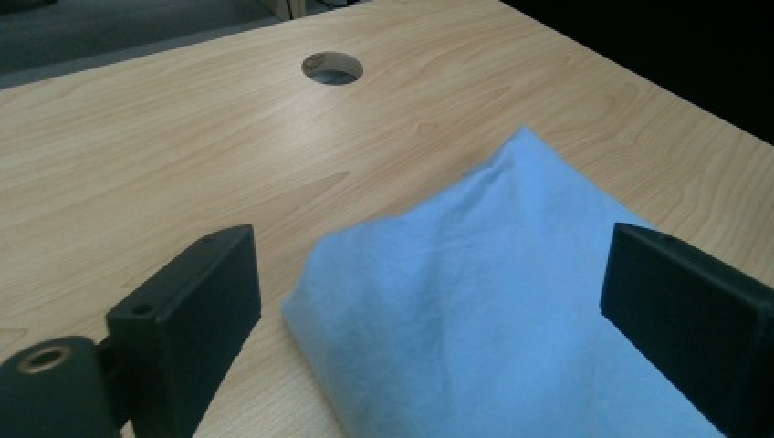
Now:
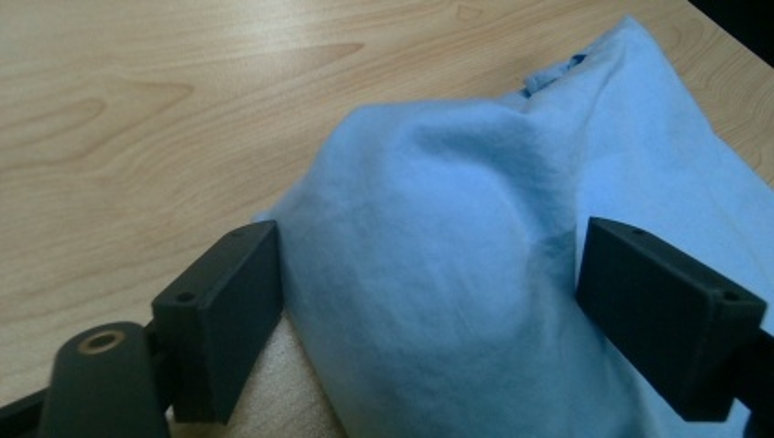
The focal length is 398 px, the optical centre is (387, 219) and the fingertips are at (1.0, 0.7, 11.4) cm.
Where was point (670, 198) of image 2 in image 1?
[544, 255]
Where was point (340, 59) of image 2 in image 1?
[333, 186]
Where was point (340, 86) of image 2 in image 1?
[334, 206]
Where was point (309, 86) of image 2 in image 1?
[313, 210]
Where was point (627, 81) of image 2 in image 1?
[517, 176]
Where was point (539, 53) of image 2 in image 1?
[483, 147]
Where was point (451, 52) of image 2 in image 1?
[413, 162]
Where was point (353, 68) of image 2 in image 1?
[342, 191]
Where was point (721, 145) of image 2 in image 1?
[612, 203]
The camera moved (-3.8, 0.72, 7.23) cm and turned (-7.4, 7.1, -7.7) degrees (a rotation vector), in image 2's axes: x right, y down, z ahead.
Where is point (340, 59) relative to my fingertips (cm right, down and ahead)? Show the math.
Match in image 1: (333, 186)
Lens distortion: small
Without the rotation = (333, 186) rotated by (7.4, -7.1, 7.7) degrees = (289, 121)
Shift in y = 121 - 59 = 62 px
Pixels from centre = 121 - 219 = -98 px
Depth = (focal length * move down - pixels from centre * move ahead) / shift = (398 * 0.72 - (-98) * 7.23) / 62 = (286.56 - (-708.54)) / 62 = 995.1 / 62 = 16.1 cm
Right of the camera = (x - centre x) * depth / focal length = (340 - 387) * 16.1 / 398 = -1.9 cm
Down from the camera = (y - centre y) * depth / focal length = (59 - 219) * 16.1 / 398 = -6.5 cm
From the fingertips = (right, down, depth) - fingertips = (-1.9, -6.5, 16.1) - (1.0, 0.7, 11.4) = (-2.9, -7.2, 4.7) cm
If I closed now, would that point be between the fingertips? no
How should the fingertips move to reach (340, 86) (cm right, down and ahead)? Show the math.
Match in image 1: (334, 206)
Lens distortion: small
Without the rotation = (334, 206) rotated by (7.4, -7.1, 7.7) degrees = (288, 142)
Shift in y = 142 - 86 = 56 px
Pixels from centre = 142 - 219 = -77 px
Depth = (focal length * move down - pixels from centre * move ahead) / shift = (398 * 0.72 - (-77) * 7.23) / 56 = (286.56 - (-556.71)) / 56 = 843.27 / 56 = 15.1 cm
Right of the camera = (x - centre x) * depth / focal length = (340 - 387) * 15.1 / 398 = -1.8 cm
Down from the camera = (y - centre y) * depth / focal length = (86 - 219) * 15.1 / 398 = -5.0 cm
From the fingertips = (right, down, depth) - fingertips = (-1.8, -5.0, 15.1) - (1.0, 0.7, 11.4) = (-2.8, -5.7, 3.7) cm
If I closed now, would that point be between the fingertips? no
